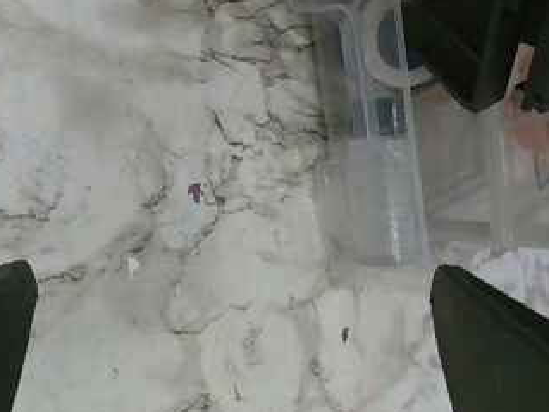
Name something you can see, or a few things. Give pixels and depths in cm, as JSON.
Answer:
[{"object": "organizer", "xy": [381, 206], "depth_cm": 36.6}]

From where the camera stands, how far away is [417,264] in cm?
37.1

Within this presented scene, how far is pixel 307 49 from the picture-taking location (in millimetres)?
364

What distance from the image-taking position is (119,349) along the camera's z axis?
26.9 cm

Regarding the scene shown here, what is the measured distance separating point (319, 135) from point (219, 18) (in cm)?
9.6

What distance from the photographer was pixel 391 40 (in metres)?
0.353

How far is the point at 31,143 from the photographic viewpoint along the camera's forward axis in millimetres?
235

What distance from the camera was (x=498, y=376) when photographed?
11.0 cm

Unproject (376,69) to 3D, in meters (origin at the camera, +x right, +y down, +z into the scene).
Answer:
(0.052, -0.070, 0.348)

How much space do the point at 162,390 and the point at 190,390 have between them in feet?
0.056

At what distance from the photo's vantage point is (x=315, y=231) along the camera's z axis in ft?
1.229

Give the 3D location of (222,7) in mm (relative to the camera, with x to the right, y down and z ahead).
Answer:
(-24, -92, 310)

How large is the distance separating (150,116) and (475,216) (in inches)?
9.68

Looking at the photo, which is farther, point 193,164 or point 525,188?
point 525,188

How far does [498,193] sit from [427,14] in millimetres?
124

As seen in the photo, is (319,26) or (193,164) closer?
(193,164)

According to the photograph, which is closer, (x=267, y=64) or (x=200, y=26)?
(x=200, y=26)

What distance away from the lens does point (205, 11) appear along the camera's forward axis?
30.0 centimetres
